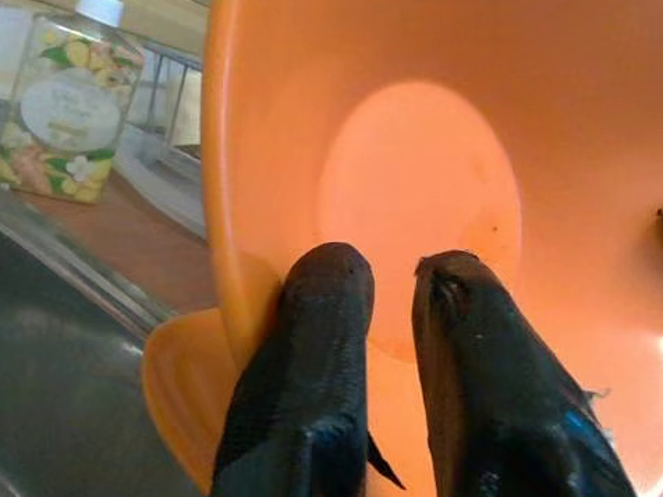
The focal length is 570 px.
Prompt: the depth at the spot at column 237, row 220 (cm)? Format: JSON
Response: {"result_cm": 8.3}

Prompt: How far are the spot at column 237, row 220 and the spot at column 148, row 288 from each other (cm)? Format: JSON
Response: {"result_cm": 28.5}

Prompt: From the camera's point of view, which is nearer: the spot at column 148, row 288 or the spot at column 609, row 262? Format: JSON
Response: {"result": "spot at column 609, row 262"}

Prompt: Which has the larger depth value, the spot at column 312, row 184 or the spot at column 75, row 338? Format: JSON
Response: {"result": "spot at column 75, row 338"}

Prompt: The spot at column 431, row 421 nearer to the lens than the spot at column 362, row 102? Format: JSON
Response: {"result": true}

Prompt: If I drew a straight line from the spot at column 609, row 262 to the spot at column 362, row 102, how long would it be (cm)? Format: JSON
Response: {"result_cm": 11.3}

